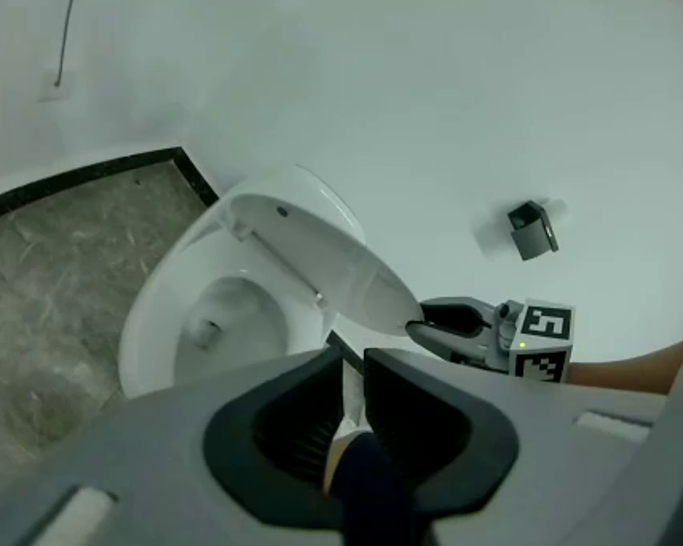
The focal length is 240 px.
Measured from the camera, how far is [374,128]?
27.98 inches

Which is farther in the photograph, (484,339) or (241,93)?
(241,93)

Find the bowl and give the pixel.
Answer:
[198,310]

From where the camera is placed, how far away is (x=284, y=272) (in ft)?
1.918

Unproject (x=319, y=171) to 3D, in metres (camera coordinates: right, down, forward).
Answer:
(-0.083, -0.371, 0.833)

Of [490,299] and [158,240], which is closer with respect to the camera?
[158,240]

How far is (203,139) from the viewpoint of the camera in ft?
2.829

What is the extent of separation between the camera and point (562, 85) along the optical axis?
18.22 inches

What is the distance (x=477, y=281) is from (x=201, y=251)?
972mm

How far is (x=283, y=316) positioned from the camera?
0.548m

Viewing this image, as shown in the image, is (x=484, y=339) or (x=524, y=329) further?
(x=484, y=339)

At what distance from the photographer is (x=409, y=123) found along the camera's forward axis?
0.677 metres

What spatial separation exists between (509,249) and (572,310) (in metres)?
0.738

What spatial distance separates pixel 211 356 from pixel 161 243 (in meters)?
0.483

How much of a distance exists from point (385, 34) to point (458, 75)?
0.276 meters

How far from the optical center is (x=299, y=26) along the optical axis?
1.852ft

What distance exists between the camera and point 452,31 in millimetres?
478

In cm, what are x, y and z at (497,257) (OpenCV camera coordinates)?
(61.5, -4.5, 84.9)
